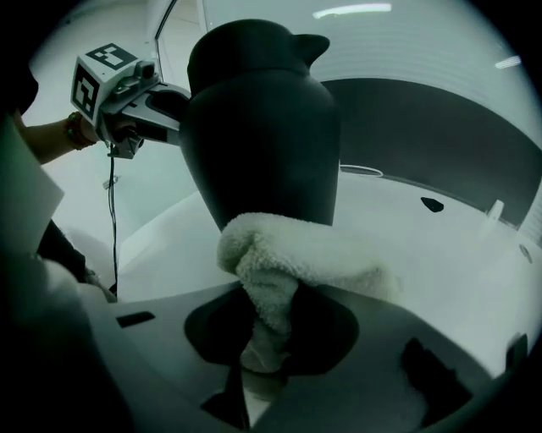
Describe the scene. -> A gripper holds a fluffy white cloth against a dark pitcher with a spout, above a pale surface. On the left, a person's hand holds another gripper device with black-and-white square markers on it, near the pitcher. The room behind is pale, with a wide dark band along the wall.
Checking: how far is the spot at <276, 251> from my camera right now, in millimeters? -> 75 millimeters
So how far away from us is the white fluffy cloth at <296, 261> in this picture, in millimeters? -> 76 millimeters
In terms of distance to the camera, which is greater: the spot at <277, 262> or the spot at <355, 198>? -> The spot at <355, 198>
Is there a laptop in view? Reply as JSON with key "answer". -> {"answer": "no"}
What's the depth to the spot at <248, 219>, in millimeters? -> 85 millimeters
